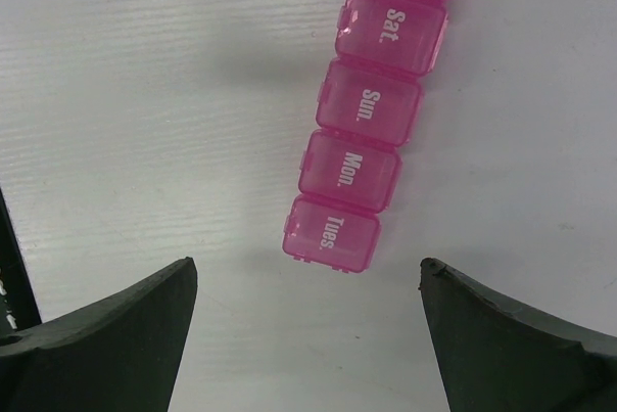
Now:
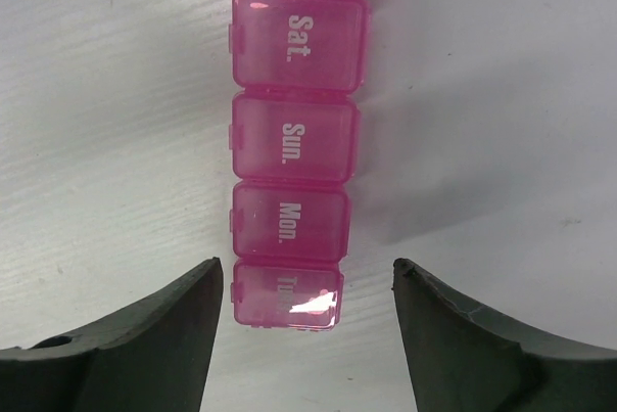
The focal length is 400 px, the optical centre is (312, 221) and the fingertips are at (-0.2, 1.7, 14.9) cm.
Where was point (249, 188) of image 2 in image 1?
[324, 136]
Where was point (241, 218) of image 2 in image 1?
[311, 159]
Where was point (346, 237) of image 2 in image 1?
[391, 192]
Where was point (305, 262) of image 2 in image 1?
[354, 208]
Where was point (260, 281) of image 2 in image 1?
[313, 217]
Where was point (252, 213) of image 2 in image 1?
[321, 157]
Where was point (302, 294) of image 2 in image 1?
[345, 236]
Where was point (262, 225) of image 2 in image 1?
[326, 168]
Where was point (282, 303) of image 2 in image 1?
[326, 240]
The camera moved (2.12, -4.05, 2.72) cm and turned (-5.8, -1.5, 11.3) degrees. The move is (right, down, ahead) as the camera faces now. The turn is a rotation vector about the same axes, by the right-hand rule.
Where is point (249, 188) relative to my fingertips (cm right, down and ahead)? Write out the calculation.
In image 1: (324, 136)
Lens distortion: small
Corrected for the turn = (324, 136) rotated by (5.8, 1.5, -11.3) degrees = (313, 91)
Parallax in y = 91 − 188 = -97 px
Pixels from centre = 91 − 221 = -130 px
Depth = (focal length × move down − pixels from centre × move ahead) / parallax = (400 × (-4.05) − (-130) × 2.72) / (-97) = (-1620 − (-353.6)) / (-97) = -1266.4 / (-97) = 13.1 cm
Right of the camera = (x − centre x) × depth / focal length = (249 − 312) × 13.1 / 400 = -2.1 cm
Down from the camera = (y − centre y) × depth / focal length = (188 − 221) × 13.1 / 400 = -1.1 cm
Offset = (right, down, depth) − fingertips = (-2.1, -1.1, 13.1) − (-0.2, 1.7, 14.9) = (-1.9, -2.8, -1.8) cm
Between the fingers? no
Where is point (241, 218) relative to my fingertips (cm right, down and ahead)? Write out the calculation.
In image 1: (311, 159)
Lens distortion: small
Corrected for the turn = (311, 159) rotated by (5.8, 1.5, -11.3) degrees = (305, 117)
Parallax in y = 117 − 218 = -101 px
Pixels from centre = 117 − 221 = -104 px
Depth = (focal length × move down − pixels from centre × move ahead) / parallax = (400 × (-4.05) − (-104) × 2.72) / (-101) = (-1620 − (-282.88)) / (-101) = -1337.12 / (-101) = 13.2 cm
Right of the camera = (x − centre x) × depth / focal length = (241 − 312) × 13.2 / 400 = -2.3 cm
Down from the camera = (y − centre y) × depth / focal length = (218 − 221) × 13.2 / 400 = -0.1 cm
Offset = (right, down, depth) − fingertips = (-2.3, -0.1, 13.2) − (-0.2, 1.7, 14.9) = (-2.1, -1.8, -1.7) cm
Between the fingers? no
